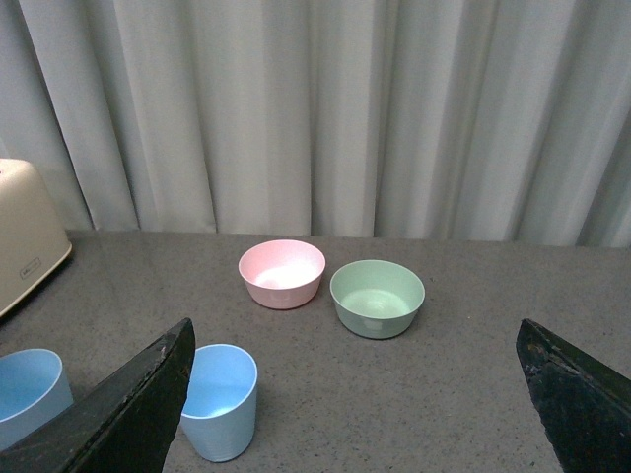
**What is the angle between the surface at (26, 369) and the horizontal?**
73 deg

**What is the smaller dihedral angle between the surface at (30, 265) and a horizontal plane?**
90 deg

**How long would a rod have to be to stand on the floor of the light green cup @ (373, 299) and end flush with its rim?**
4.2 cm

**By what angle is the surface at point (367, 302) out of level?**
10 deg

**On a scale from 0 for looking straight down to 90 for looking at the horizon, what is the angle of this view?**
60 deg

